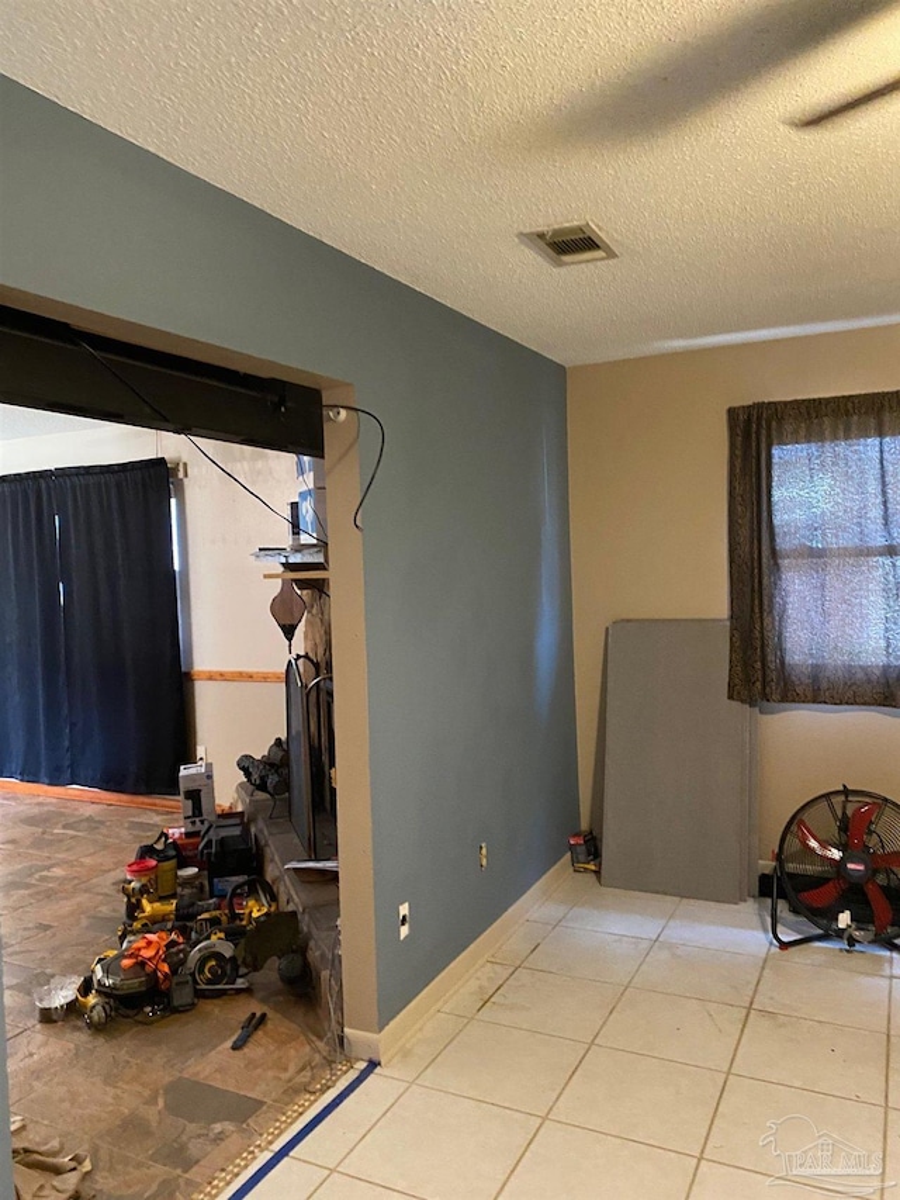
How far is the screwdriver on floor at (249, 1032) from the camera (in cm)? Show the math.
Endpoints: (263, 1011), (231, 1050)
True span ≈ 16.8 cm
Span in pixels = sqrt((263 - 231)^2 + (1050 - 1011)^2) = 50 px
Focal length ≈ 890 px
Depth = focal length * true span / span in pixels = 890 * 16.8 / 50 = 299.0 cm
